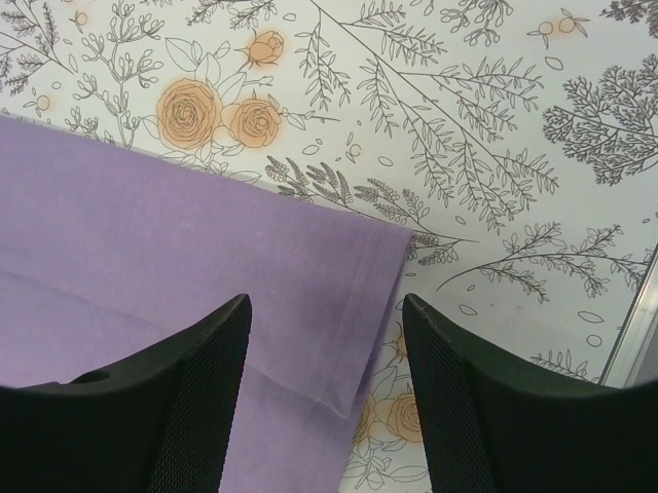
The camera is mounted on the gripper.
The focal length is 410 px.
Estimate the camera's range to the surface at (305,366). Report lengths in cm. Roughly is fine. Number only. 22
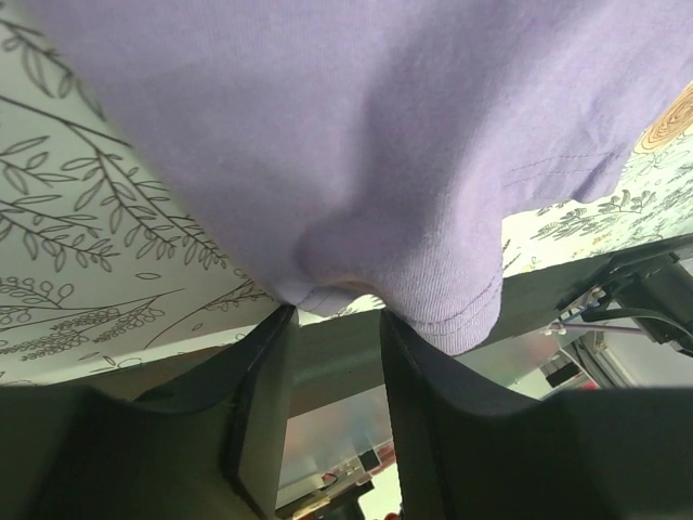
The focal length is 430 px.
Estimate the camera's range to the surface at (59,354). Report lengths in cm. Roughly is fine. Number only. 11
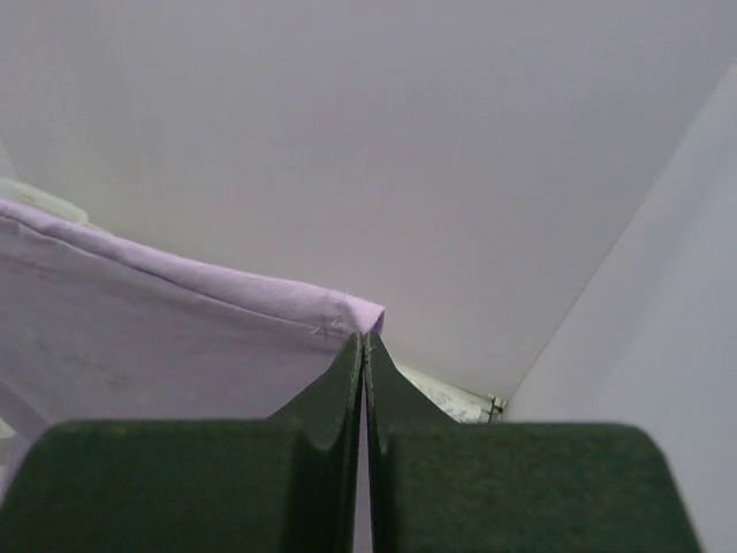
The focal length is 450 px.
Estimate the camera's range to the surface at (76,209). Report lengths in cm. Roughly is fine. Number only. 89
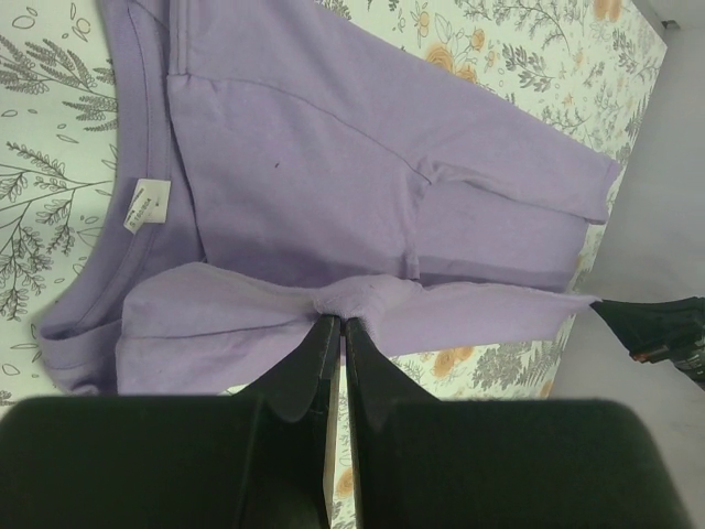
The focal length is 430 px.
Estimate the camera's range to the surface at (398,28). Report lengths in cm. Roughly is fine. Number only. 32
